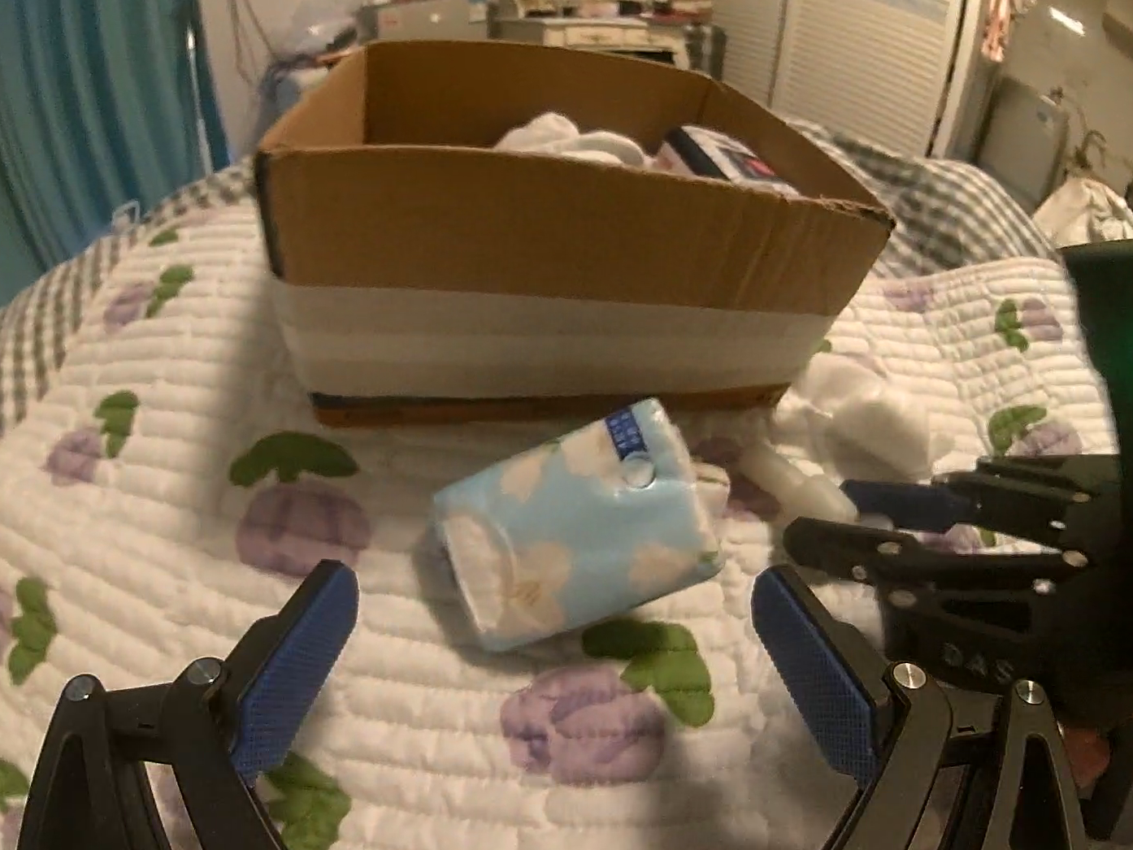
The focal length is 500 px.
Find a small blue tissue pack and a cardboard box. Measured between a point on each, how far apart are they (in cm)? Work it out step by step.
Small blue tissue pack: at (602, 521), depth ≈ 12.9 cm
Cardboard box: at (453, 279), depth ≈ 13.1 cm
Gap in the image plane ≈ 7.6 cm
Depth gap = 13.1 − 12.9 = 0.2 cm
Total distance = √(gap in the image plane² + depth gap²) = √(7.6² + 0.2²) = 7.6 cm
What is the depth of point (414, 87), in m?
0.223
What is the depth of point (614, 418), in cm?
13.6
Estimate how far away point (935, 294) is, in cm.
26.3
